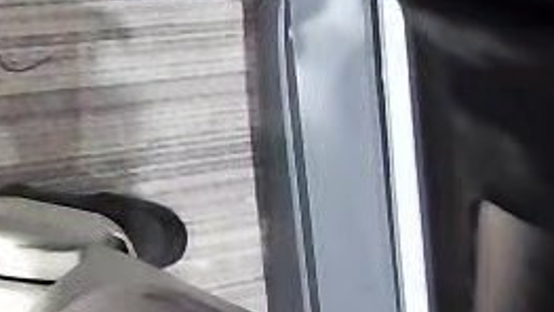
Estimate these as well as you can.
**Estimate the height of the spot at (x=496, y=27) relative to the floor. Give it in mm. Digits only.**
569

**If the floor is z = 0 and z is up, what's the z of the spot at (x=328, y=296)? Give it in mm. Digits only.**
132

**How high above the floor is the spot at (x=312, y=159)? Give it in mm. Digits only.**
128

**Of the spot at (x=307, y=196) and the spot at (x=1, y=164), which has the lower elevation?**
spot at (x=1, y=164)

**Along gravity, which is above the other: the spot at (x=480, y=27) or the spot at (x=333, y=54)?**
spot at (x=480, y=27)

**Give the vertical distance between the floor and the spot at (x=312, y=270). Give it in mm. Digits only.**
129

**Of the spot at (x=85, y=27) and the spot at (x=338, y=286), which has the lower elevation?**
spot at (x=85, y=27)

